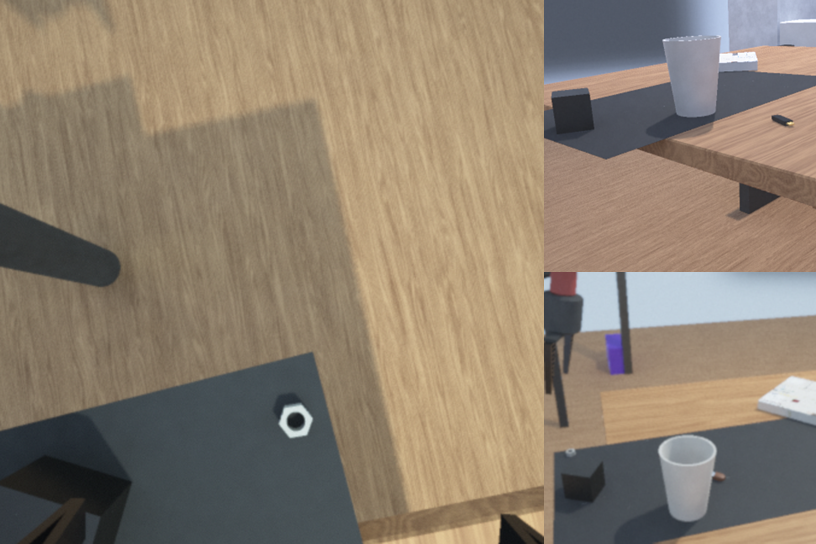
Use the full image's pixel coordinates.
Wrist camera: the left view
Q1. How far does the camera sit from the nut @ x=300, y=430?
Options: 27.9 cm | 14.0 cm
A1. 27.9 cm

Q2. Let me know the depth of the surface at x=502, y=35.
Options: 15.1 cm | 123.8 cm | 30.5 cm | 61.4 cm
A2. 123.8 cm

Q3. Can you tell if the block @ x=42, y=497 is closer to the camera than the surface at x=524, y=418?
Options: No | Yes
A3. Yes

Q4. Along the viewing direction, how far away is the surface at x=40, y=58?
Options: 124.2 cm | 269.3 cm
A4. 124.2 cm

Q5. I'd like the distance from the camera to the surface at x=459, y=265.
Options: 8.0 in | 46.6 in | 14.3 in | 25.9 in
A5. 46.6 in

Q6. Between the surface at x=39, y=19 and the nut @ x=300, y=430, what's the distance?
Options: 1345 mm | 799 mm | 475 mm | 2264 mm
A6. 1345 mm

